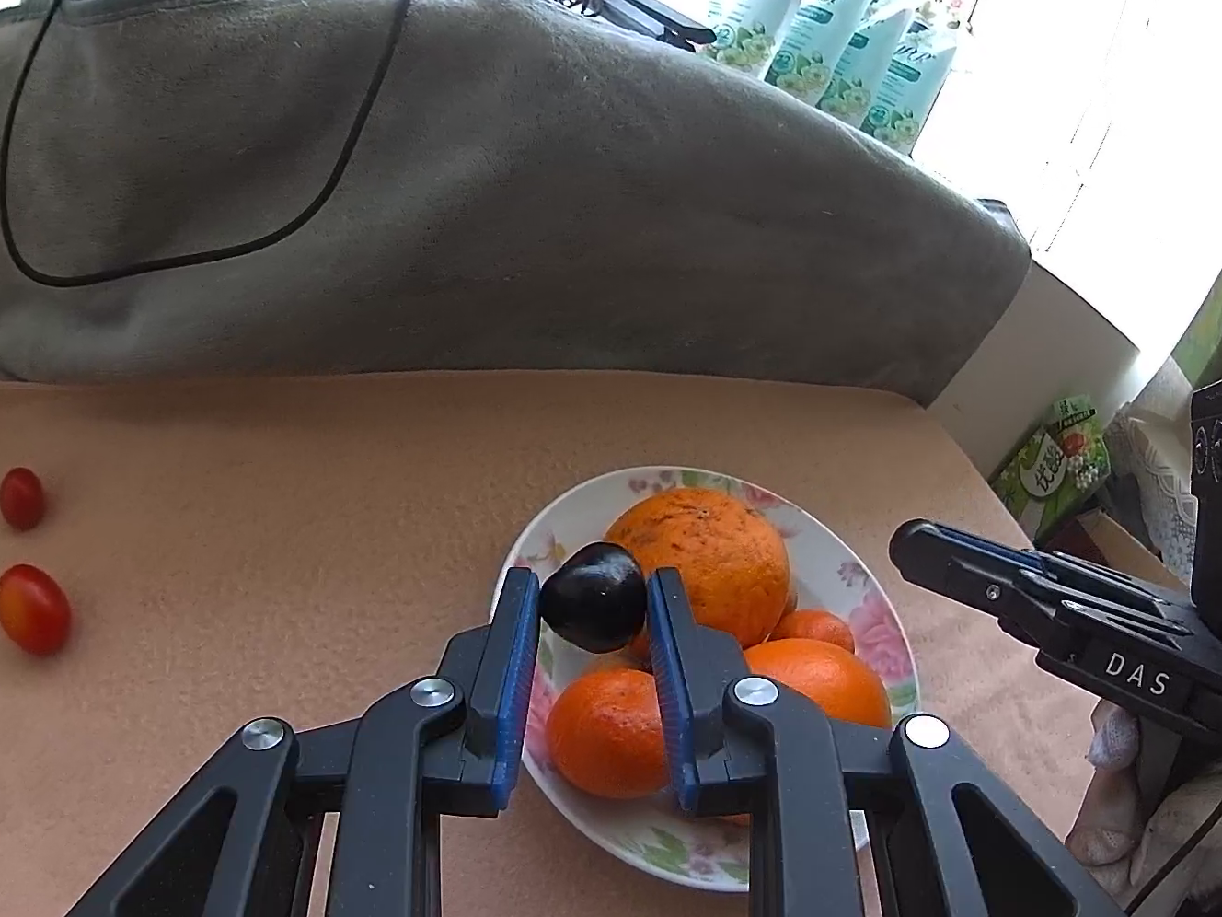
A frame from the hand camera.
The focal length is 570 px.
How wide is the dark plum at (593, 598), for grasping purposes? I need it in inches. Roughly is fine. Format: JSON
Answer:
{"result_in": 1}
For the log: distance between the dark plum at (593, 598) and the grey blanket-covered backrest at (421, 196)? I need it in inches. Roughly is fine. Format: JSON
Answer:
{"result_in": 7}
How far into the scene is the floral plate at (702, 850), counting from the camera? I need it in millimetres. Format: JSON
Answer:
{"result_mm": 139}
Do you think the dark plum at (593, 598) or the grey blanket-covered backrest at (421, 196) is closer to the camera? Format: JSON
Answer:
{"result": "dark plum"}
